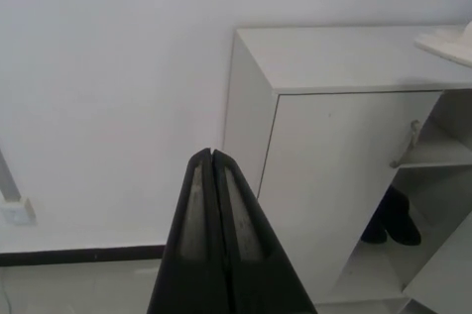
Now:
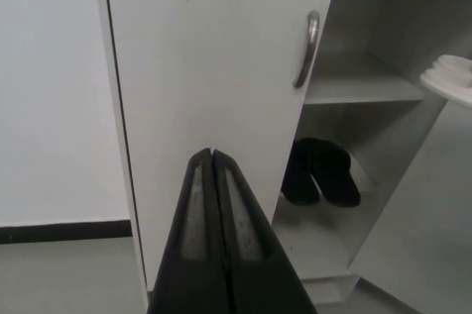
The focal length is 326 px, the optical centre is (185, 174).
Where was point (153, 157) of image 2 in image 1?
[279, 217]
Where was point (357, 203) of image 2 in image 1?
[418, 242]
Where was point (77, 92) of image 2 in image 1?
[181, 144]
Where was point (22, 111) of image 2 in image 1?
[132, 158]
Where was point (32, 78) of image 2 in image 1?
[146, 134]
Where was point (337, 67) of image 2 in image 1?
hidden
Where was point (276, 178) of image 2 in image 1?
[364, 229]
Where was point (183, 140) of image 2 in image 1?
[305, 205]
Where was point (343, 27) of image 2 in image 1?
hidden
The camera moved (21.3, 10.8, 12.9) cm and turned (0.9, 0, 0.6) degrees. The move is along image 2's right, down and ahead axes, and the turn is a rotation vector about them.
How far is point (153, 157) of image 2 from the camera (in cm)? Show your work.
Match in image 1: (279, 217)
Lens distortion: small
Corrected for the turn = (279, 217) rotated by (-0.9, 0, -0.6) degrees = (280, 221)
Shift in x = 280 - 153 = 127 px
Pixels from centre = 280 - 185 = 95 px
Depth = (focal length × move right - pixels from centre × move ahead) / shift = (326 × 21.3 - 95 × 12.9) / 127 = (6943.8 - 1225.5) / 127 = 5718.3 / 127 = 45.0 cm
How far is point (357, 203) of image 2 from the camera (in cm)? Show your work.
Match in image 1: (418, 242)
Lens distortion: small
Corrected for the turn = (418, 242) rotated by (-0.9, 0, -0.6) degrees = (420, 245)
Shift in x = 420 - 357 = 63 px
Pixels from centre = 420 - 185 = 235 px
Depth = (focal length × move right - pixels from centre × move ahead) / shift = (326 × 21.3 - 235 × 12.9) / 63 = (6943.8 - 3031.5) / 63 = 3912.3 / 63 = 62.1 cm
